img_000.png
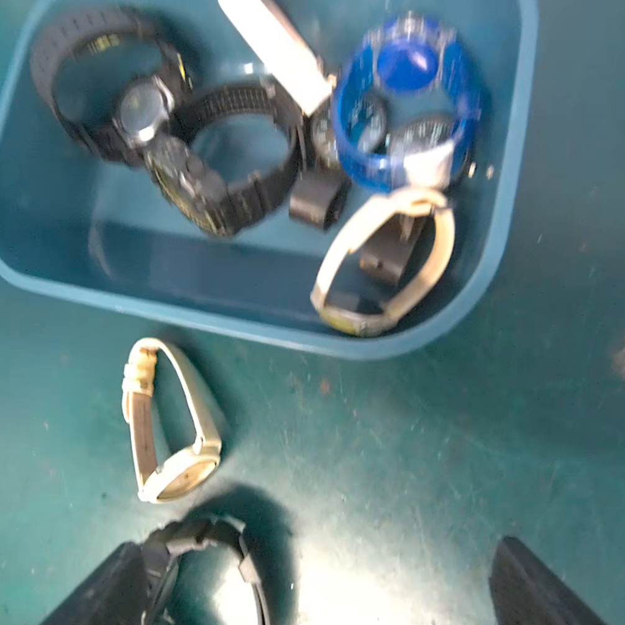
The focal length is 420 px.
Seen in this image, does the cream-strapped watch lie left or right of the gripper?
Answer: left
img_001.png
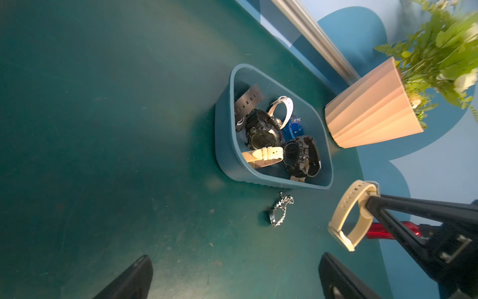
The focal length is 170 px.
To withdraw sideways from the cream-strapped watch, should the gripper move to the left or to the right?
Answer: left
